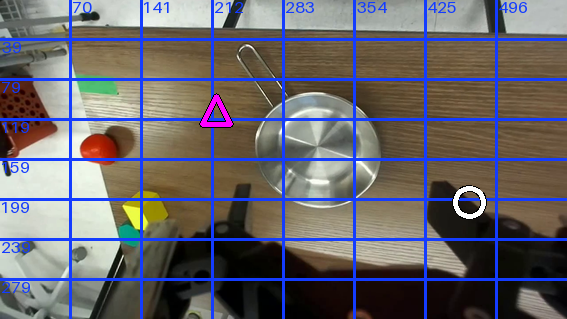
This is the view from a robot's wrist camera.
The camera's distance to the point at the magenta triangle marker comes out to 39cm.
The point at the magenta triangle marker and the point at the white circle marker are 31cm apart.
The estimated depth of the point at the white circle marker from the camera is 13cm.
